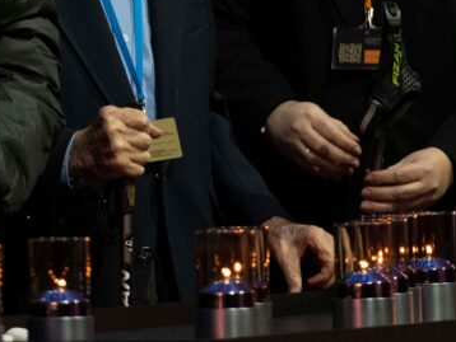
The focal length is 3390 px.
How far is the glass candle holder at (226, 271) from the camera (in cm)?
425.1
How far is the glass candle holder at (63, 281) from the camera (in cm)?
407.7
